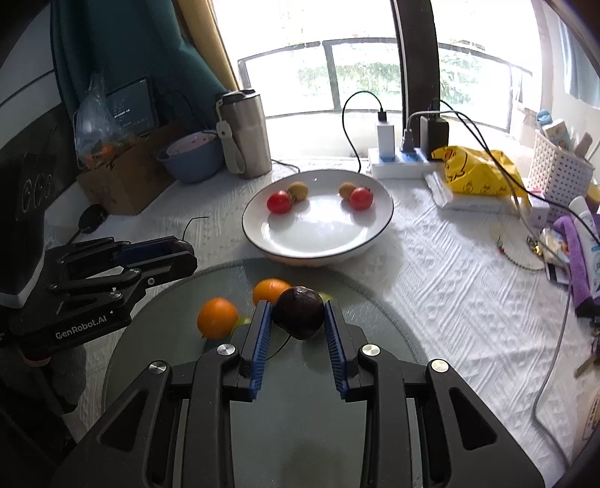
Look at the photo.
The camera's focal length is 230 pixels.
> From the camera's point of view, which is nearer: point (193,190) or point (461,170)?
Point (461,170).
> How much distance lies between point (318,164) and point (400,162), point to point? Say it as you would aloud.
Sixteen centimetres.
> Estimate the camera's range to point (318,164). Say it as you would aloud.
Forty-one centimetres.
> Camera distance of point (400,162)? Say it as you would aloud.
Thirty-two centimetres.
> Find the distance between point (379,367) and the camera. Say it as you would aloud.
Seven centimetres.
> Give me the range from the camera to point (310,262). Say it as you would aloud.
Twenty-one centimetres.
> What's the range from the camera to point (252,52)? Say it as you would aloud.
One hundred forty centimetres.
